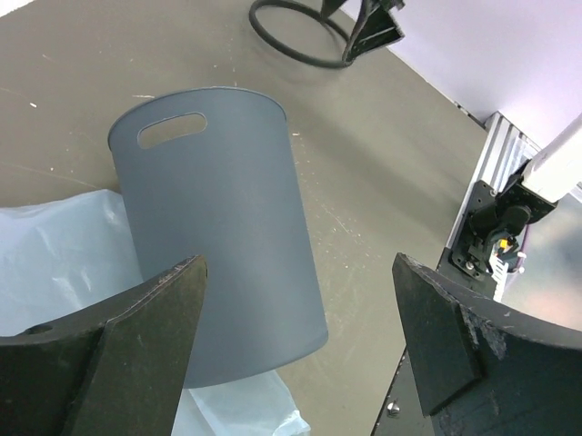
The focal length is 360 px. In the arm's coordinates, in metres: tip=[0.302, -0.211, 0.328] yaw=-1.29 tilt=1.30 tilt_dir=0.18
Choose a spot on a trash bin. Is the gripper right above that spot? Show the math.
Trash bin: pixel (213, 193)
Going straight down, the gripper lands at: (235, 316)
Error right in the picture ~ -0.029 m
Error up in the picture ~ 0.097 m
Picture right, in the arm's axes = (cos(yaw), sin(yaw)) = (cos(-1.29), sin(-1.29)) = (0.277, -0.961)
Picture up, in the arm's axes = (-sin(yaw), cos(yaw)) = (0.961, 0.277)
Move = error right * picture right + error up * picture up = -0.029 * (0.277, -0.961) + 0.097 * (0.961, 0.277) = (0.085, 0.055) m
Goal = tip + move = (0.302, -0.211) + (0.085, 0.055) = (0.387, -0.156) m
Distance to move = sqrt(0.085**2 + 0.055**2) = 0.101 m
Lined up (within 0.02 m)? 0.101 >= 0.02, so no
